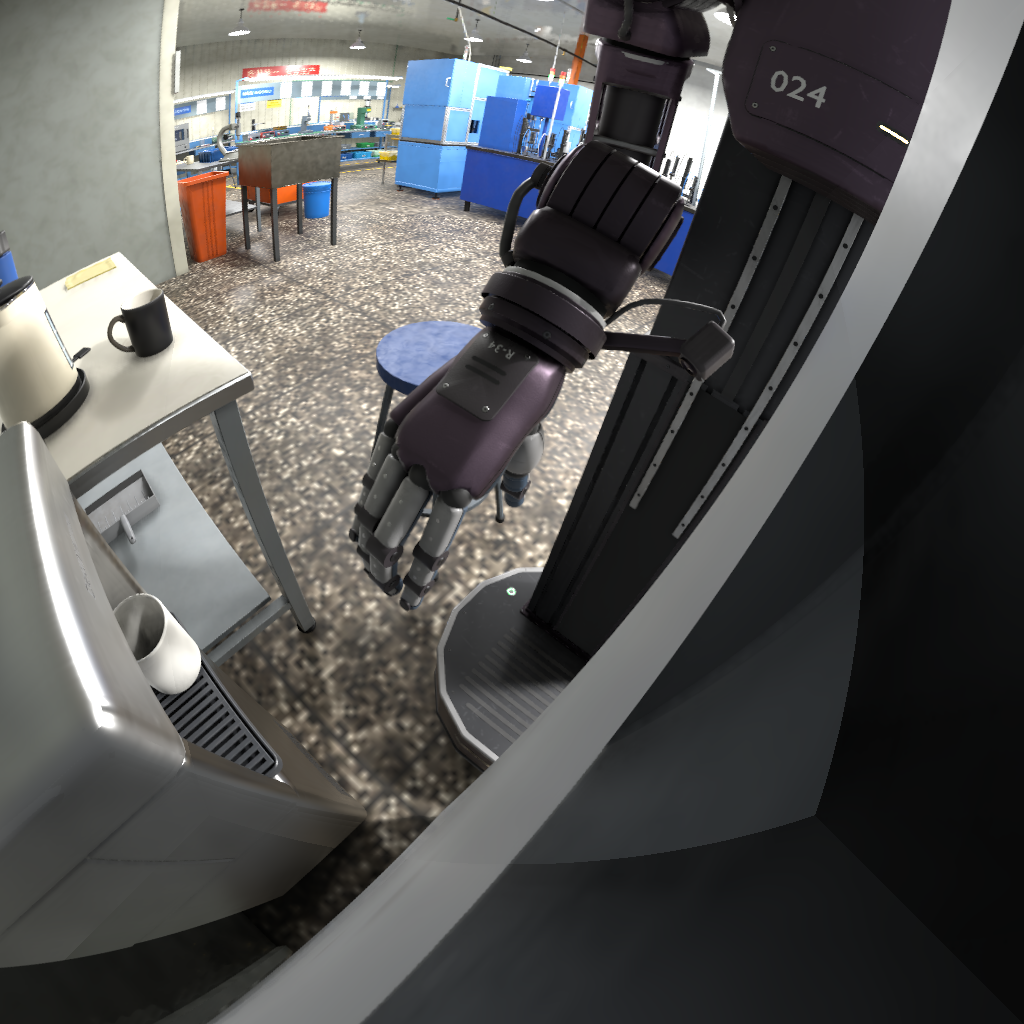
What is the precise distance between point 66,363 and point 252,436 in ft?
3.92

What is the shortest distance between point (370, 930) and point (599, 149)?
25.6cm

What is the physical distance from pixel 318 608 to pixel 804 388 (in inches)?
51.54

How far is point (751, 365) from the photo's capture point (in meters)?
0.43

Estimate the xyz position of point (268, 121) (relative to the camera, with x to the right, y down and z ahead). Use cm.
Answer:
(-524.2, -840.7, 601.2)

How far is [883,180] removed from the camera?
0.14 metres

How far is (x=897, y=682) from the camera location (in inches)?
0.94

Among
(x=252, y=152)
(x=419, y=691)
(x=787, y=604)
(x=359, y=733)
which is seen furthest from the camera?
(x=252, y=152)

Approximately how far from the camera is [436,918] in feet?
0.05

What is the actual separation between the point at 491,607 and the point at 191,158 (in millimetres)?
5267

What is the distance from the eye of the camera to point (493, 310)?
0.19 metres

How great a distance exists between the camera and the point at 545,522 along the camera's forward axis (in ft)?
5.00

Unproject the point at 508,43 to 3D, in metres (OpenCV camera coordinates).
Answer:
(-0.075, -10.025, 5.832)

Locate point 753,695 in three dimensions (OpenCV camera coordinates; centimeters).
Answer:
(3.2, 2.4, 5.0)

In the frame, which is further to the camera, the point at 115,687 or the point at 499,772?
the point at 115,687

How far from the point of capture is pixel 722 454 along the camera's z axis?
509mm

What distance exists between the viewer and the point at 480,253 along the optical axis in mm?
3285

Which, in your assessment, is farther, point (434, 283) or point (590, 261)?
point (434, 283)

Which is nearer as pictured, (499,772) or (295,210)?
(499,772)

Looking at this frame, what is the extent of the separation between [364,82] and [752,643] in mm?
10110

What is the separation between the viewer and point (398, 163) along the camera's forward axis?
4.56 meters

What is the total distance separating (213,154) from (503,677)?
4.90m

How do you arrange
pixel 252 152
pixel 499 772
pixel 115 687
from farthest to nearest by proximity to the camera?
pixel 252 152, pixel 115 687, pixel 499 772
